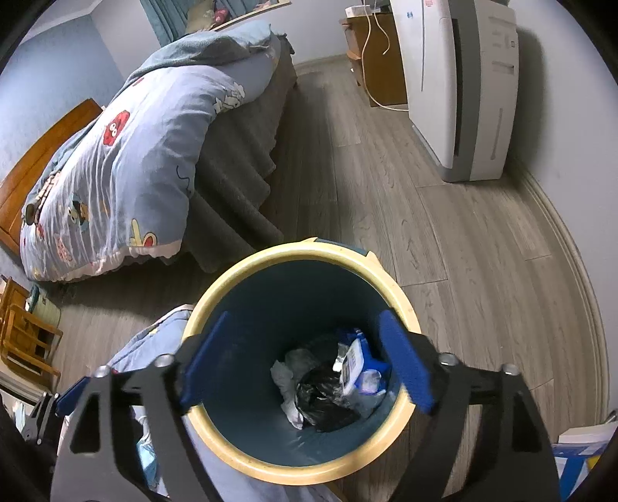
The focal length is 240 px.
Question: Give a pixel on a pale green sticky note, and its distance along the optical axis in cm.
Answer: This image doesn't seem to have a pale green sticky note in it.

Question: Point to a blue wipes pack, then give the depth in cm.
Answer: column 357, row 365, 28.8 centimetres

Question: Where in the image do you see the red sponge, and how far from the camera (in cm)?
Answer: I'd need a view that shows the red sponge, and this one doesn't.

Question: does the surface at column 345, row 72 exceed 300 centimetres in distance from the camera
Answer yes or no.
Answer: no

